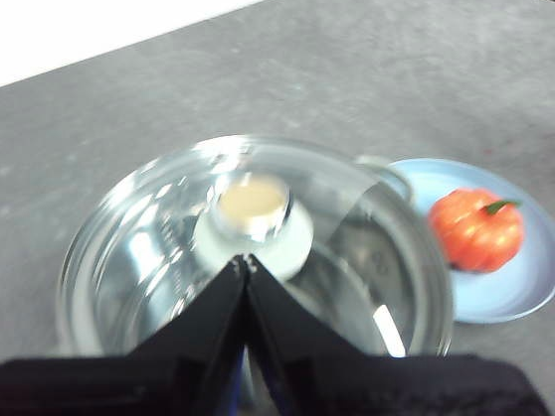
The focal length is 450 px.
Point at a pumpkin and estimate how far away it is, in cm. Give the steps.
Pixel: (475, 230)
Edge pixels: (460, 189), (499, 267)
Size in pixels = √((499 − 460)² + (267 − 189)²) = 87 px
True size ≈ 7.9 cm
Distance = focal length × true size / size in pixels = 450 × 7.9 / 87 = 40.9 cm
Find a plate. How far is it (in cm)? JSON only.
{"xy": [515, 292], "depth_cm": 41.4}
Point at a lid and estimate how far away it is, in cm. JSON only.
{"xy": [148, 257], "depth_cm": 34.7}
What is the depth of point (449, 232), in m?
0.410
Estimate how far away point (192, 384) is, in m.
0.065
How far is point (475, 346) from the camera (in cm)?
38.7
